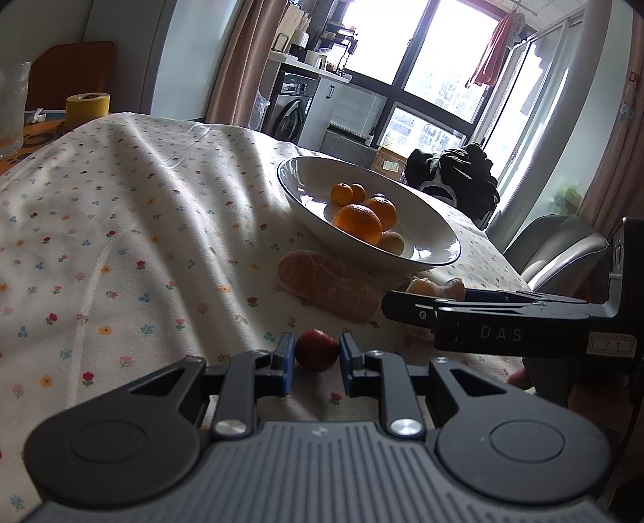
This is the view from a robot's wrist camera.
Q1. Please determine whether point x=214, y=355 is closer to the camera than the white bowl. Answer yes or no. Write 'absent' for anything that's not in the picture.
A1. Yes

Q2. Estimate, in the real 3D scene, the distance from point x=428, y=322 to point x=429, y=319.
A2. About 2mm

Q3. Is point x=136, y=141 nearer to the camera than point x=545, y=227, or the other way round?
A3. Point x=136, y=141

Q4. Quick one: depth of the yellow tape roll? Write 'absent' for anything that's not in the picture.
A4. About 304mm

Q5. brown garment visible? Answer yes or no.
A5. No

